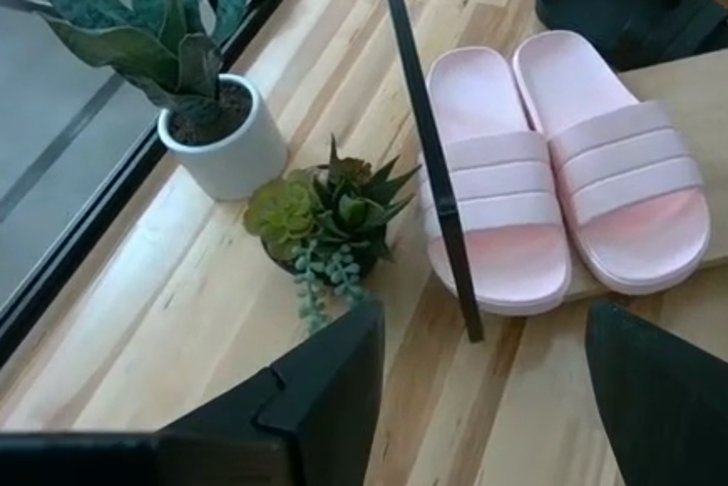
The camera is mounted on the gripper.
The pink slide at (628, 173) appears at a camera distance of 37.3 cm.
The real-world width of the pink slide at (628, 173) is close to 9.1 cm.
